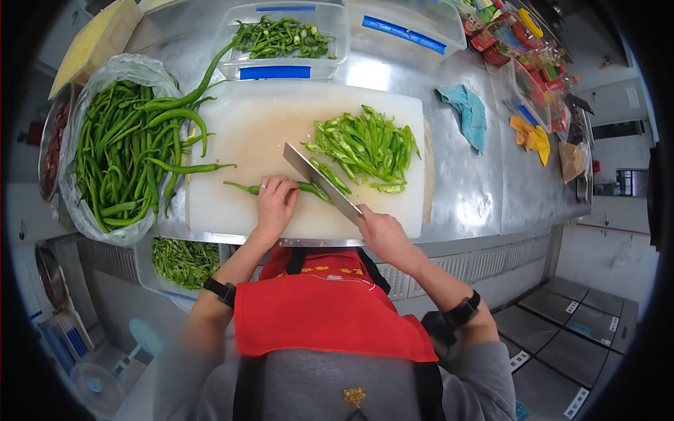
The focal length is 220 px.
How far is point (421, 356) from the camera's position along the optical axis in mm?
169

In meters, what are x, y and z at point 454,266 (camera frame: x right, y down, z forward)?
(0.977, 0.559, 1.514)

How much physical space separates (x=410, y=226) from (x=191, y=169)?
1.668ft

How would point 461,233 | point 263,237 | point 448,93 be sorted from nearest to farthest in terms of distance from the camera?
point 263,237, point 448,93, point 461,233

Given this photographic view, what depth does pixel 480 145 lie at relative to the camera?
0.528m

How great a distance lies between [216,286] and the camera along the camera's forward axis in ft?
0.957

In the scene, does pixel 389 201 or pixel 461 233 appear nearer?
pixel 389 201

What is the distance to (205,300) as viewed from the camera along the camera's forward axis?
265mm

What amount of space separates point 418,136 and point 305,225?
0.340 m

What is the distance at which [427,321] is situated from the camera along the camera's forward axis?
0.290 m

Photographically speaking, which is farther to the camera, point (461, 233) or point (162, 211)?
point (461, 233)

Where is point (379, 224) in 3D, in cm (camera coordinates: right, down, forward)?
(7.1, 4.2, 34.3)

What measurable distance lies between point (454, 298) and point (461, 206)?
0.342 m

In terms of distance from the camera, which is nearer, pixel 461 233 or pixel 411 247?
pixel 411 247

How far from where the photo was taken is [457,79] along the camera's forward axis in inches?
20.67

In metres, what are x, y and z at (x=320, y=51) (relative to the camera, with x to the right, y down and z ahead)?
(-0.039, -0.369, 0.452)

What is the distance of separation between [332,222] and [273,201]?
142mm

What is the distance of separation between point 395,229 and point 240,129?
0.371 metres

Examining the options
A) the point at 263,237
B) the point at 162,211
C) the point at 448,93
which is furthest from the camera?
the point at 448,93

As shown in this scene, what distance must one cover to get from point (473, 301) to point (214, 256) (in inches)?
30.71

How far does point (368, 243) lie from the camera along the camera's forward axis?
13.74 inches

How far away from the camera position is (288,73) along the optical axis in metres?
0.391

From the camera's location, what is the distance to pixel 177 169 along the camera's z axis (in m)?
0.378
